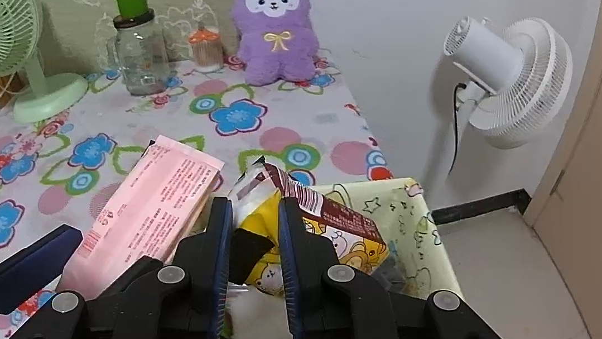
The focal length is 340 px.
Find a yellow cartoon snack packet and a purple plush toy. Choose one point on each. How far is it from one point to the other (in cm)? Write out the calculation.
Yellow cartoon snack packet: at (360, 246), depth ≈ 12.8 cm
Purple plush toy: at (270, 12), depth ≈ 54.8 cm
Gap in the image plane ≈ 23.2 cm
Depth gap = 54.8 - 12.8 = 42.0 cm
Straight-line distance = √(gap in the image plane² + depth gap²) = √(23.2² + 42.0²) = 48.0 cm
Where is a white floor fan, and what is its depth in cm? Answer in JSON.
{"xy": [521, 70], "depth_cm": 50.4}
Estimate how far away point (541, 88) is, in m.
0.439
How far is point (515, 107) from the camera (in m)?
0.497
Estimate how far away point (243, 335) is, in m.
0.183
